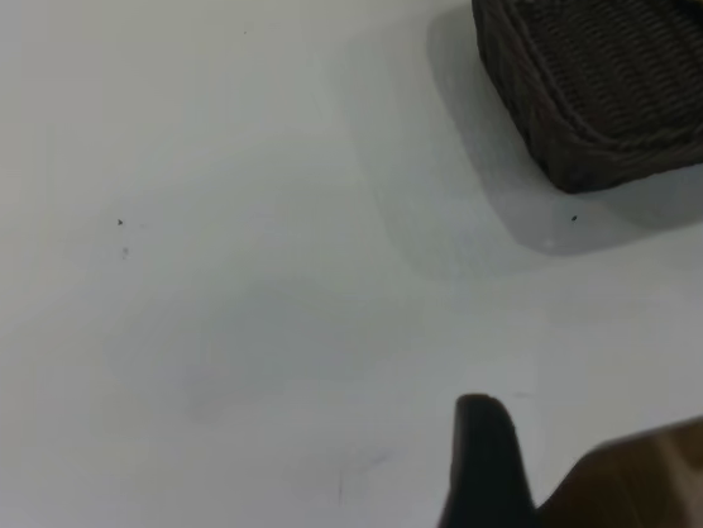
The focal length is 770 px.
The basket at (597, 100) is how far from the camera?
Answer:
~51 cm
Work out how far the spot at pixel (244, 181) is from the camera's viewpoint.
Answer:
~50 cm
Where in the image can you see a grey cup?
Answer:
No grey cup in view, so I can't say.
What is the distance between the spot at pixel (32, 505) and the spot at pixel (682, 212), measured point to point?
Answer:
~41 cm
